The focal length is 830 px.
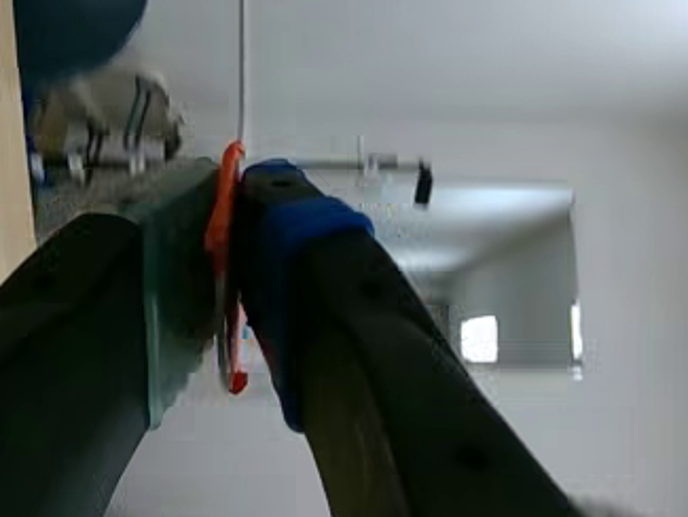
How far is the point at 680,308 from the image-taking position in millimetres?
2544

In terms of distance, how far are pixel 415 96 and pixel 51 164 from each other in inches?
41.24

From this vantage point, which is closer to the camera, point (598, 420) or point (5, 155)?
point (5, 155)

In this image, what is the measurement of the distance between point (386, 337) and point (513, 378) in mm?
2514

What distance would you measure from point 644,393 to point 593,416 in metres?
0.166

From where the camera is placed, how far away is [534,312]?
2757 millimetres

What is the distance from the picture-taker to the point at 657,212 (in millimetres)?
2573

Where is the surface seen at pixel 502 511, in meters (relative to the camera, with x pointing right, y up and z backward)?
(0.012, -0.019, -0.064)

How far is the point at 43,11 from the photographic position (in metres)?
0.502

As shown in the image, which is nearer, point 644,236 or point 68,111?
point 68,111

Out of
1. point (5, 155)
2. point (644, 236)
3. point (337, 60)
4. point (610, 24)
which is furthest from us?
point (644, 236)

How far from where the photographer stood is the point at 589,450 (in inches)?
98.42

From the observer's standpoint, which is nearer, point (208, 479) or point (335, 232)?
point (335, 232)

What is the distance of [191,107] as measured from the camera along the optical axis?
2.471 meters

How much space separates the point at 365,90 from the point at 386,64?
0.184 metres

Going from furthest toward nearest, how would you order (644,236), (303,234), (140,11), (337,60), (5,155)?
(644,236) → (337,60) → (140,11) → (5,155) → (303,234)

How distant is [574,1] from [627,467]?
1.386 meters

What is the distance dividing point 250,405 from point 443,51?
3.636 ft

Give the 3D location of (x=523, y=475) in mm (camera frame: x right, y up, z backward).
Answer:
(14, -17, -68)

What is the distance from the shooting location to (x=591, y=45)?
2.038 meters

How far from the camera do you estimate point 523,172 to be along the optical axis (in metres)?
2.583

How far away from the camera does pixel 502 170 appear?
258.3cm

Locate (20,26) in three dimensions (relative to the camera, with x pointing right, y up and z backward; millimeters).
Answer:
(-203, 144, -496)
